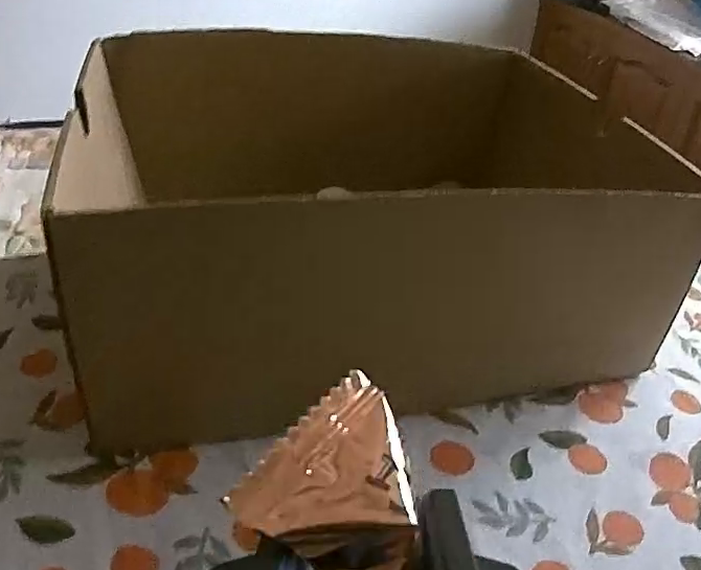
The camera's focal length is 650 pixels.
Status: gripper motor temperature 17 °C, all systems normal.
Depth reading at the spot at column 681, row 144?

62.4 inches

For the open cardboard box at column 375, row 280 and the crumpled copper foil snack packet at column 338, row 479, which is farther from the camera?

the open cardboard box

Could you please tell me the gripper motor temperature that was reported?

17 °C.

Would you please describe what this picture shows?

A gripper at the bottom of the view holds a shiny copper-coloured foil packet in front of an open cardboard box on a tablecloth patterned with orange fruit and leaves.

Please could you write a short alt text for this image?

A shiny foil packet held by a gripper in front of an open cardboard box.

Which lies at the greater depth: the spot at column 228, row 372 or the spot at column 70, row 93?

the spot at column 70, row 93

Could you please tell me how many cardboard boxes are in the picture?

One cardboard box.

